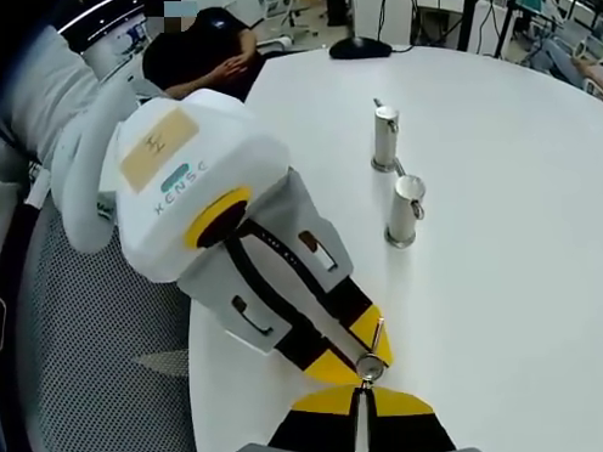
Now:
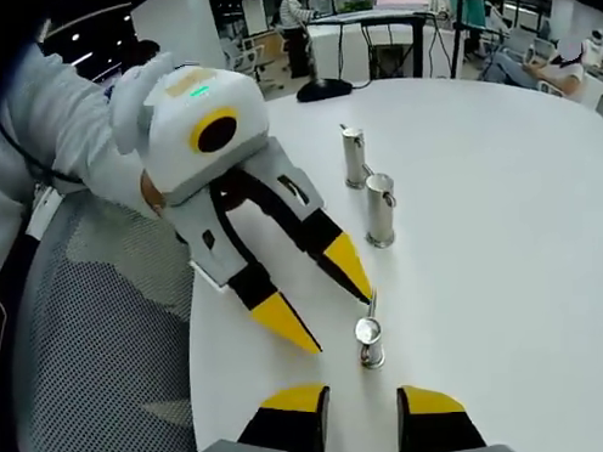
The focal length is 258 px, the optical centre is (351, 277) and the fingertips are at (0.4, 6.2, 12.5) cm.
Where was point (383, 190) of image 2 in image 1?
[412, 197]
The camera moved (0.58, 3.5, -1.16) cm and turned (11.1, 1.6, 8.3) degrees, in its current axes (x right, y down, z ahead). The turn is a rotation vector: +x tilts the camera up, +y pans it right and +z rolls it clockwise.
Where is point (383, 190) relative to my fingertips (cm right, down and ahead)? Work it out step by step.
Match in image 1: (412, 197)
Lens distortion: small
With the camera's turn undone = (412, 197) rotated by (-11.1, -1.6, -8.3) degrees = (394, 242)
Disparity in y = 242 − 190 = 52 px
Pixels from centre = 242 − 277 = -35 px
Depth = (focal length × move down − pixels from centre × move ahead) ÷ disparity = (258 × 3.5 − (-35) × (-1.16)) ÷ 52 = (903 − 40.6) ÷ 52 = 862.4 ÷ 52 = 16.6 cm
Right of the camera ≈ 2.2 cm
Down from the camera ≈ -5.9 cm
From the fingertips = (right, down, depth) − fingertips = (2.2, -5.9, 16.6) − (0.4, 6.2, 12.5) = (1.8, -12.1, 4.1) cm
Would closing now pinch that exact spot? no
